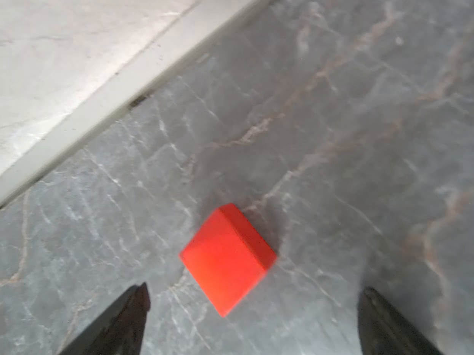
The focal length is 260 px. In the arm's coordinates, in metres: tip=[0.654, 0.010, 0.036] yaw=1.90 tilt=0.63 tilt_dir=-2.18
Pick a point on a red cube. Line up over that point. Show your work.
Red cube: pixel (227, 258)
Spot straight below the gripper: (255, 291)
Gap right in the image ≈ -0.011 m
Gap up in the image ≈ 0.011 m
Image right, in the arm's axes = (cos(yaw), sin(yaw)) = (cos(1.90), sin(1.90)) = (-0.323, 0.946)
Image up, in the arm's axes = (-sin(yaw), cos(yaw)) = (-0.946, -0.323)
Move = gap right × image right + gap up × image up = -0.011 × (-0.323, 0.946) + 0.011 × (-0.946, -0.323) = (-0.007, -0.014) m
New position = tip + move = (0.654, 0.010) + (-0.007, -0.014) = (0.647, -0.004) m
Length of the move = √((-0.007)² + (-0.014)²) = 0.016 m
Lined up before the move (within 0.02 m)? 0.016 < 0.02, so yes
